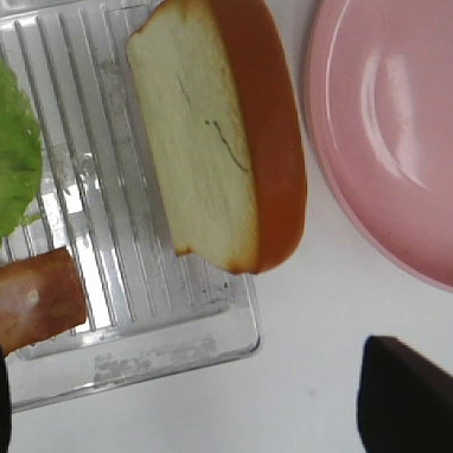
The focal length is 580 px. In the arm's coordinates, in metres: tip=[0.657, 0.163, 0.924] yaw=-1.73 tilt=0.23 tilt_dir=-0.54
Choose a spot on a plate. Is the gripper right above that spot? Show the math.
Plate: at (434, 67)
Going straight down, the gripper lands at: (142, 233)
Gap right in the image ~ 0.151 m
Gap up in the image ~ 0.089 m
Image right, in the arm's axes = (cos(yaw), sin(yaw)) = (cos(-1.73), sin(-1.73)) = (-0.159, -0.987)
Image up, in the arm's axes = (-sin(yaw), cos(yaw)) = (0.987, -0.159)
Move = gap right * image right + gap up * image up = 0.151 * (-0.159, -0.987) + 0.089 * (0.987, -0.159) = (0.064, -0.163) m
Goal = tip + move = (0.657, 0.163) + (0.064, -0.163) = (0.721, 0.000) m
Distance to move = sqrt(0.064**2 + (-0.163)**2) = 0.175 m
Lined up (within 0.02 m)? 0.175 >= 0.02, so no
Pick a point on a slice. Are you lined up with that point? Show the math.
Slice: at (208, 57)
Going straight down, the gripper lands at: (142, 233)
Gap right in the image ~ 0.015 m
Gap up in the image ~ 0.075 m
Image right, in the arm's axes = (cos(yaw), sin(yaw)) = (cos(-1.73), sin(-1.73)) = (-0.159, -0.987)
Image up, in the arm's axes = (-sin(yaw), cos(yaw)) = (0.987, -0.159)
Move = gap right * image right + gap up * image up = 0.015 * (-0.159, -0.987) + 0.075 * (0.987, -0.159) = (0.072, -0.027) m
Goal = tip + move = (0.657, 0.163) + (0.072, -0.027) = (0.729, 0.136) m
Distance to move = sqrt(0.072**2 + (-0.027)**2) = 0.077 m
Lined up (within 0.02 m)? 0.077 >= 0.02, so no
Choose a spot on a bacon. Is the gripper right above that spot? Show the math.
Bacon: at (25, 301)
Going straight down, the gripper lands at: (142, 233)
Gap right in the image ~ -0.060 m
Gap up in the image ~ -0.034 m
Image right, in the arm's axes = (cos(yaw), sin(yaw)) = (cos(-1.73), sin(-1.73)) = (-0.159, -0.987)
Image up, in the arm's axes = (-sin(yaw), cos(yaw)) = (0.987, -0.159)
Move = gap right * image right + gap up * image up = -0.060 * (-0.159, -0.987) + (-0.034) * (0.987, -0.159) = (-0.024, 0.065) m
Goal = tip + move = (0.657, 0.163) + (-0.024, 0.065) = (0.633, 0.228) m
Distance to move = sqrt((-0.024)**2 + 0.065**2) = 0.069 m
Lined up (within 0.02 m)? 0.069 >= 0.02, so no
